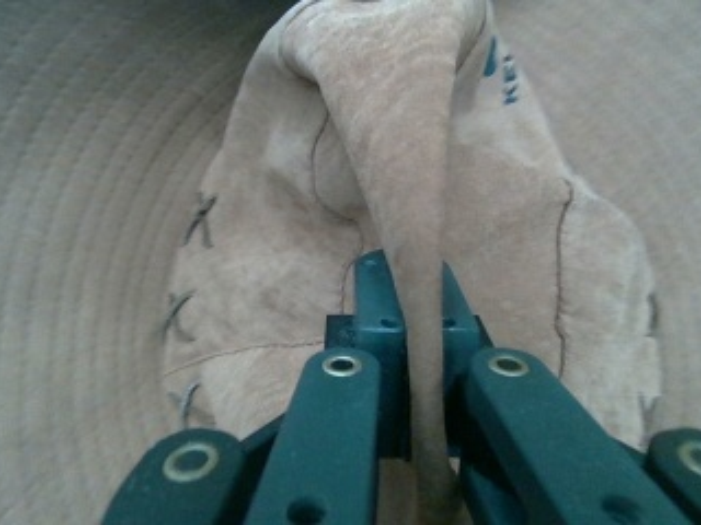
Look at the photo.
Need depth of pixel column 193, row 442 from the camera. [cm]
6.1

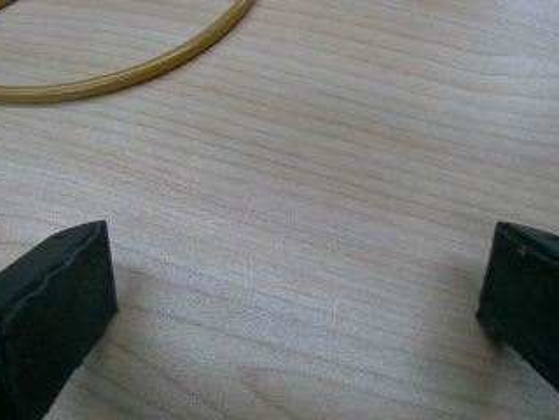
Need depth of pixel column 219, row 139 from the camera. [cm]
13.2

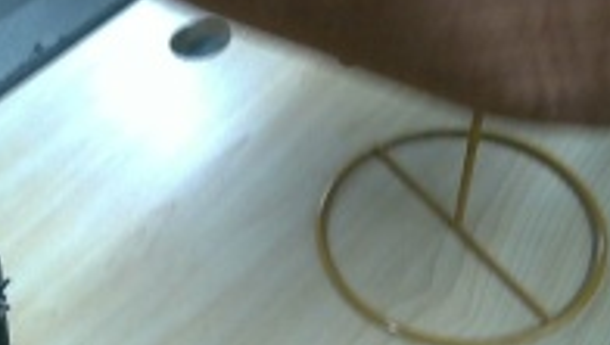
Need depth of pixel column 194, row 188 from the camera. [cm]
43.5

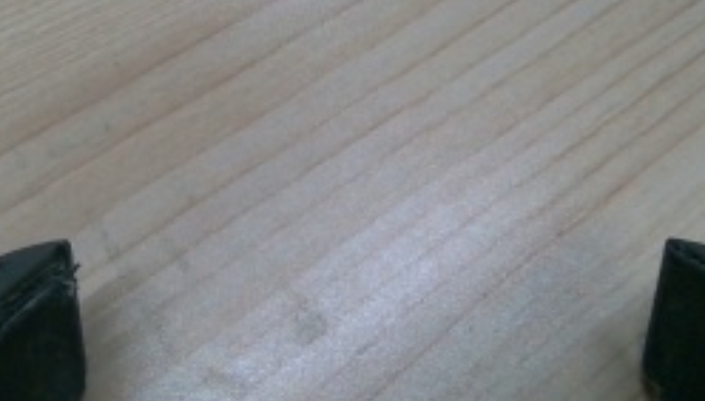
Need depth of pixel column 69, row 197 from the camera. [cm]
11.3

